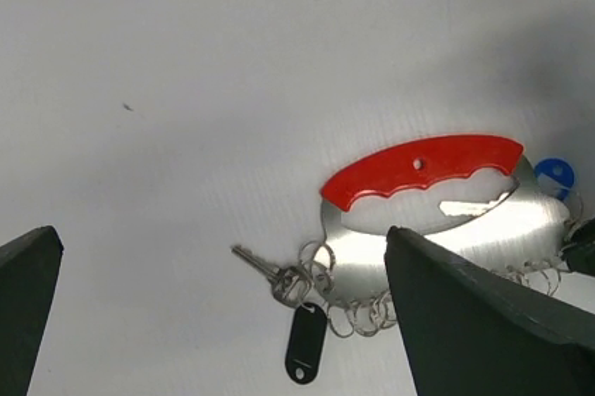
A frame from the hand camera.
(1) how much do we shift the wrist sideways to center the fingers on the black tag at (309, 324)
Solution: About 5.2 cm right.
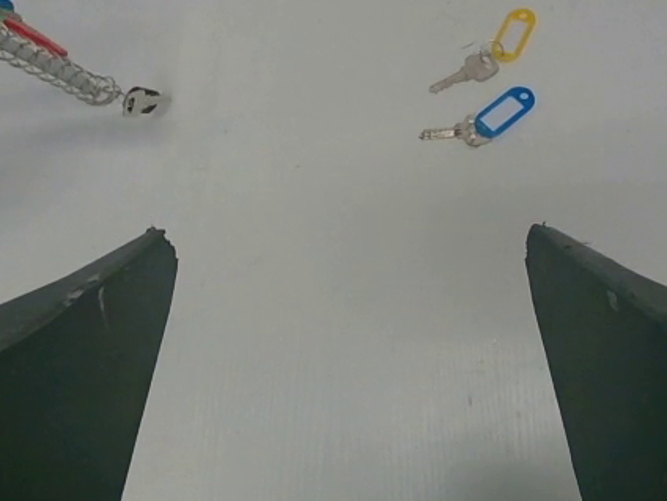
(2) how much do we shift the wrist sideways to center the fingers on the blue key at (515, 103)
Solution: About 11.5 cm right.
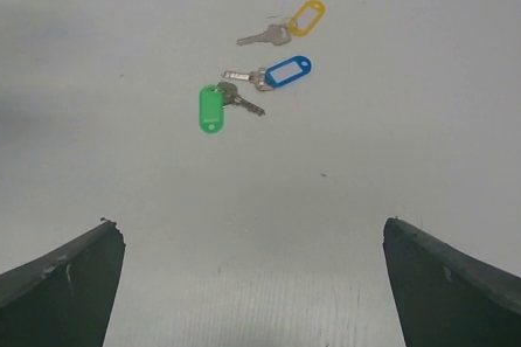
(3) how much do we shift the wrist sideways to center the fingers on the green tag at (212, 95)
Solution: About 3.9 cm left.
